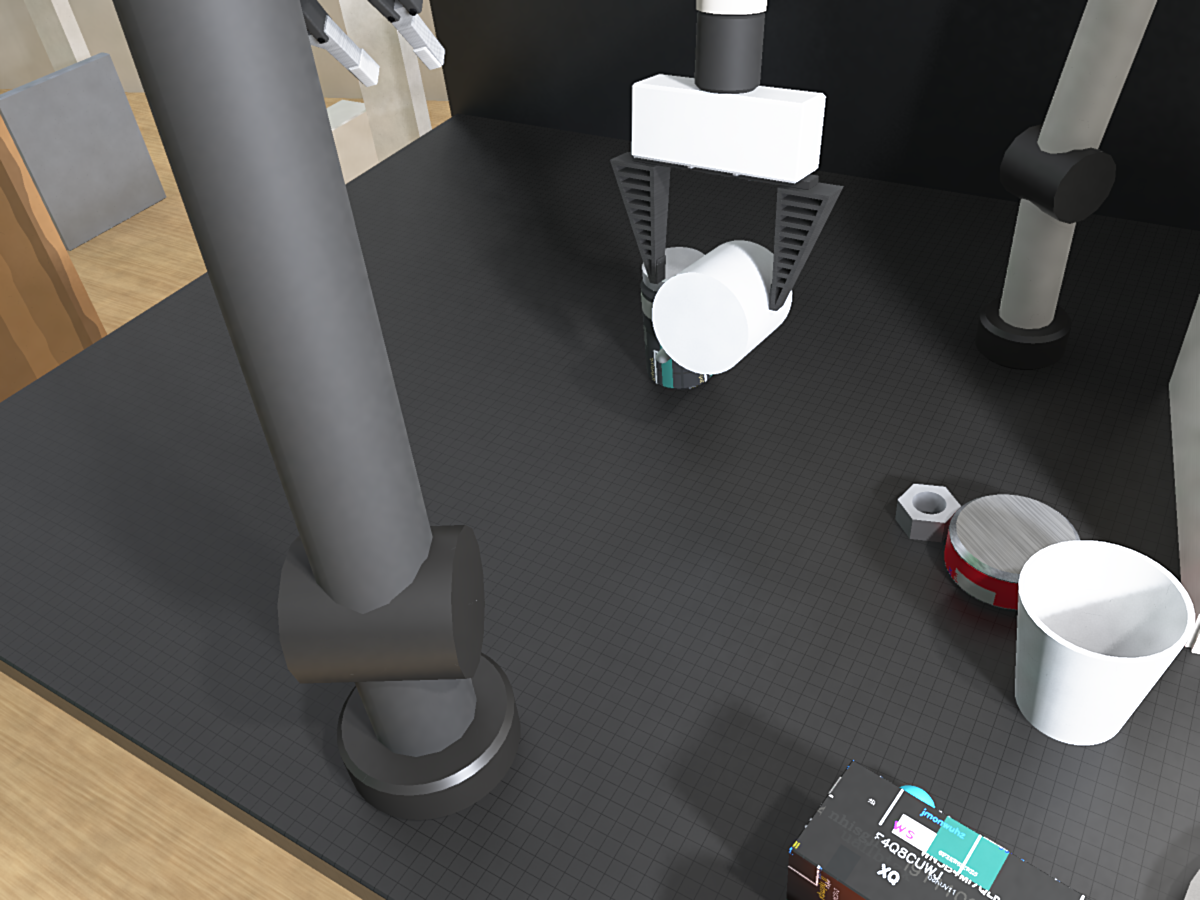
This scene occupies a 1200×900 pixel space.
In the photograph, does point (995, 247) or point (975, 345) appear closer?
point (975, 345)

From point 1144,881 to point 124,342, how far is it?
3.291 ft

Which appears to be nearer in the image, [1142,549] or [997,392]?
[1142,549]

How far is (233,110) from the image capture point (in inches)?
14.40

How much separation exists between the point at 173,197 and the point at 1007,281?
10.024 feet

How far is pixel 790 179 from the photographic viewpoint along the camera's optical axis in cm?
64.8

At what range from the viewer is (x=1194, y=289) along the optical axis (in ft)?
3.116

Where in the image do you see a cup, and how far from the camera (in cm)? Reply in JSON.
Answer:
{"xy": [1098, 619], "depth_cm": 61.8}

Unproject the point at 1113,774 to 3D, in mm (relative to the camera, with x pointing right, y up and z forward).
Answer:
(299, -189, 585)

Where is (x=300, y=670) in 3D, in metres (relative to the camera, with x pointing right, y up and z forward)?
(-0.158, -0.116, 0.530)

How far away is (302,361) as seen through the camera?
16.85 inches

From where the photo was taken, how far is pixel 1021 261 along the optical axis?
0.835 m

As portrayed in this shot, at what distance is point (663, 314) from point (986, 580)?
11.28 inches

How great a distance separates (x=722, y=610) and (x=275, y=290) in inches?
16.09

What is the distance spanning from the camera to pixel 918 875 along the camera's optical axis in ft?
1.568

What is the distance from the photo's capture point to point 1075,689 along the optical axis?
0.561 meters

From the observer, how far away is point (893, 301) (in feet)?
3.217

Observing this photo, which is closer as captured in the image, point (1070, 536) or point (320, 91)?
point (320, 91)

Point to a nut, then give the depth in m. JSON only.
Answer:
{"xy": [928, 503], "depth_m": 0.755}
